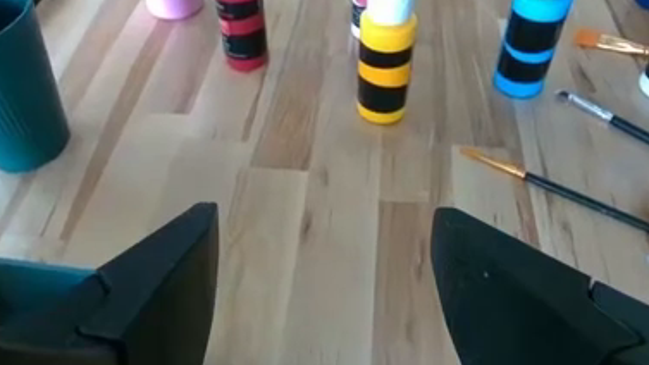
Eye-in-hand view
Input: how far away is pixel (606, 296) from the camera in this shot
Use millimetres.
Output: approx. 73 mm
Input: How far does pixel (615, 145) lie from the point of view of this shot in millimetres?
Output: approx. 363 mm
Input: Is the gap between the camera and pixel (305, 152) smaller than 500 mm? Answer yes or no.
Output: yes
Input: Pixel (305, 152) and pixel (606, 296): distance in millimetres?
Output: approx. 296 mm
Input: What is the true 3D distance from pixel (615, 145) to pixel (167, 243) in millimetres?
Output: approx. 347 mm
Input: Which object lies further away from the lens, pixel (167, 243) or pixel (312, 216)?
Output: pixel (312, 216)
